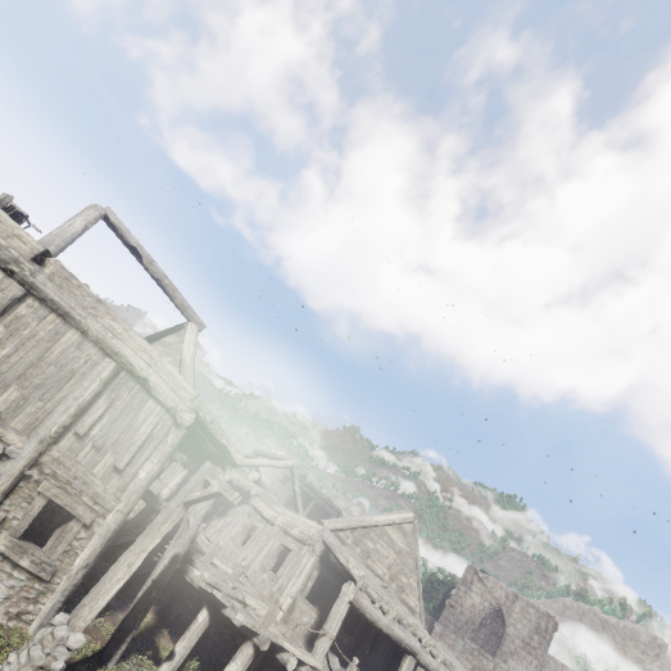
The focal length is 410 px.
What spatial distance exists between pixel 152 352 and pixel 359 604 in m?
9.67

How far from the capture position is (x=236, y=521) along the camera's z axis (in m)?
16.8

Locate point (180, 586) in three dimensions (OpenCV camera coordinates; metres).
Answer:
(-6.03, 9.76, 15.26)

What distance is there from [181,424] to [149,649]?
760 cm

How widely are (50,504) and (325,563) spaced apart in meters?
8.92

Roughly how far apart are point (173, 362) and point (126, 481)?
173 inches

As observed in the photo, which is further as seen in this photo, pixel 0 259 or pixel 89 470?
pixel 89 470

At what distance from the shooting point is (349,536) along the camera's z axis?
15.4 metres

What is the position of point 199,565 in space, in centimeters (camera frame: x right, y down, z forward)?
(-434, 732, 1258)

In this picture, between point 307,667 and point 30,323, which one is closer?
point 30,323

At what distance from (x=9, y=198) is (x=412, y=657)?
696 inches

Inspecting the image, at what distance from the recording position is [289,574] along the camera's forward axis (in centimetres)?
1349

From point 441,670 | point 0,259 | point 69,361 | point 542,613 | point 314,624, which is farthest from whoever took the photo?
point 542,613

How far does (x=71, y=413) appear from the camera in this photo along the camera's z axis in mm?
8468

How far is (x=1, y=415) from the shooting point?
25.5 feet

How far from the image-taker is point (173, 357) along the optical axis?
13268 mm

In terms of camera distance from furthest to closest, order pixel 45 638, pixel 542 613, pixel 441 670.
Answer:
pixel 542 613 → pixel 441 670 → pixel 45 638

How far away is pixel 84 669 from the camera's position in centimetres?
833

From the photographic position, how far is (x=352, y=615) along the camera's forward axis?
15.4m

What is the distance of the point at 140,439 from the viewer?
31.3 ft

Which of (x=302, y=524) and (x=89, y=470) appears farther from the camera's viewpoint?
(x=302, y=524)

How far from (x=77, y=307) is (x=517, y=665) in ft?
103

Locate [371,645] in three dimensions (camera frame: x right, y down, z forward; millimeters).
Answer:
(1399, 12444, 15934)
